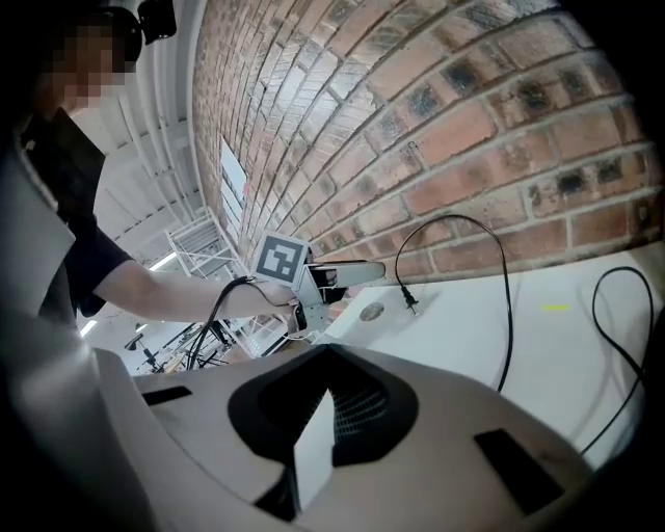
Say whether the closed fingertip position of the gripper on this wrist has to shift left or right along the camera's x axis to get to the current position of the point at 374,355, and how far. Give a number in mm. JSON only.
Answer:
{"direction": "right", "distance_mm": 34}

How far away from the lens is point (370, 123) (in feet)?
0.662

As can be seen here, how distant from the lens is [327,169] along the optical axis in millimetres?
315

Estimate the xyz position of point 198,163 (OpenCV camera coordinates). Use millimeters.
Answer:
(-1340, -1005, 1133)

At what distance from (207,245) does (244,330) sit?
148.1 cm

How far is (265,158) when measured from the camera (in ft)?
1.420

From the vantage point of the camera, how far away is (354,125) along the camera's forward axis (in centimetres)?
21.9

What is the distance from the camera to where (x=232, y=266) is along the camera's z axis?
2.118m

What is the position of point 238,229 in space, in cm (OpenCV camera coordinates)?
(-75.2, -27.1, 114.4)

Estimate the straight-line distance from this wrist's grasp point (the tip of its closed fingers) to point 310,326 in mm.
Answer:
120

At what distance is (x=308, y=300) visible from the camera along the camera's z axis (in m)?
0.199

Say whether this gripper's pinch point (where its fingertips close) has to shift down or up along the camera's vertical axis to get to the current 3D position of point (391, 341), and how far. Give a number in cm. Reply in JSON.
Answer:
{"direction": "down", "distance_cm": 7.4}

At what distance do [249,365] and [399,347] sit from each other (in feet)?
0.700

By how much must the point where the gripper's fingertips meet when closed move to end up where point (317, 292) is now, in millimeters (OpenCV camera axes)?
(-11, -14, 94)

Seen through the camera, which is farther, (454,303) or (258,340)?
(258,340)

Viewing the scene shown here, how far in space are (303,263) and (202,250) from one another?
2.808 m

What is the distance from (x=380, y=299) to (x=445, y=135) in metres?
0.331

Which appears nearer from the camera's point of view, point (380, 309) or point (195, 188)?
point (380, 309)

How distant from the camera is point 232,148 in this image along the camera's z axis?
0.538 meters

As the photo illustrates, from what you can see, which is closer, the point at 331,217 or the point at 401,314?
the point at 401,314

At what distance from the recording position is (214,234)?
198.8cm

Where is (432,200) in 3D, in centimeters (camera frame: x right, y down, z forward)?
(16.2, -9.9, 21.2)

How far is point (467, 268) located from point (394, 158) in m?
0.226

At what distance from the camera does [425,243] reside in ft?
0.851

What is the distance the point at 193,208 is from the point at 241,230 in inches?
85.95

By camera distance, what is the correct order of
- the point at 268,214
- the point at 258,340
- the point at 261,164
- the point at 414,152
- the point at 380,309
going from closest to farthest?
the point at 414,152 → the point at 380,309 → the point at 261,164 → the point at 268,214 → the point at 258,340

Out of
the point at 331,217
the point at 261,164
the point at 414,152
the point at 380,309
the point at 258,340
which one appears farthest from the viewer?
the point at 258,340
